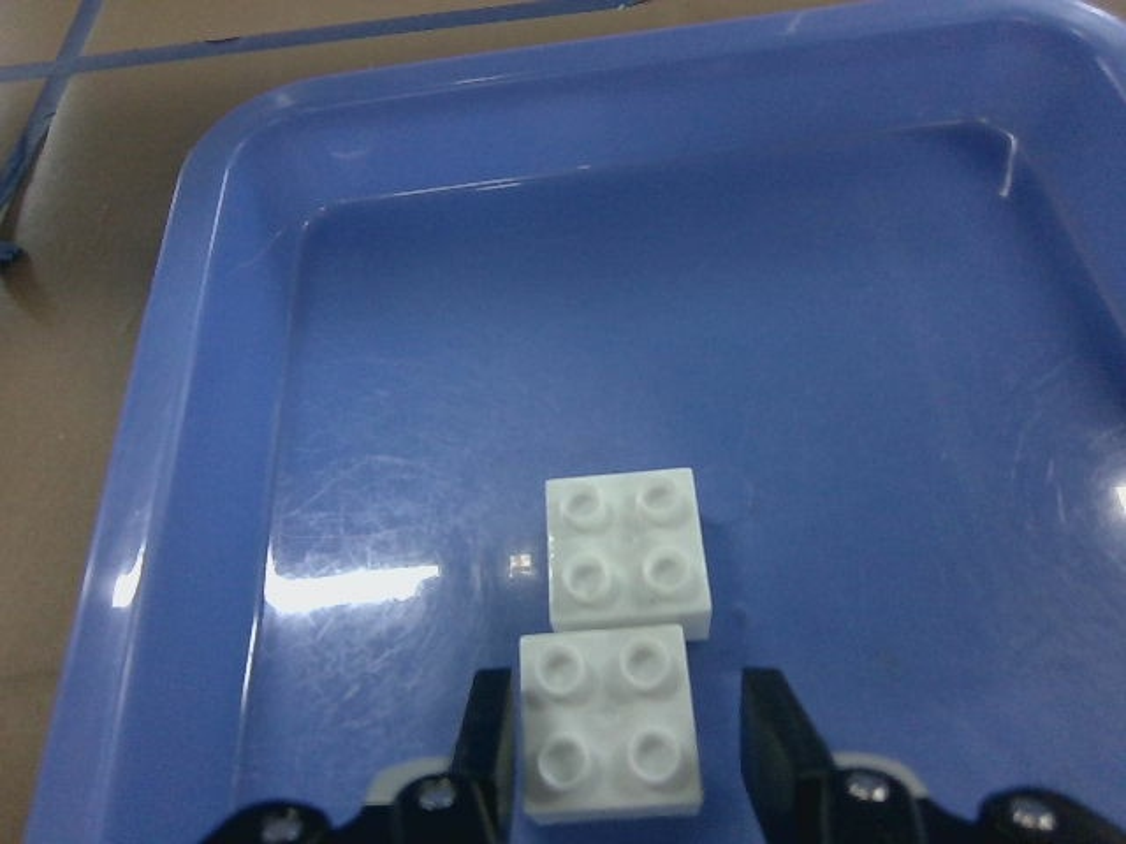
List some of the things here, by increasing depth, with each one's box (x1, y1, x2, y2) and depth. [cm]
- white toy brick: [519, 624, 702, 823]; 14.9 cm
- white toy brick: [545, 469, 711, 640]; 16.8 cm
- blue plastic tray: [30, 0, 1126, 844]; 22.3 cm

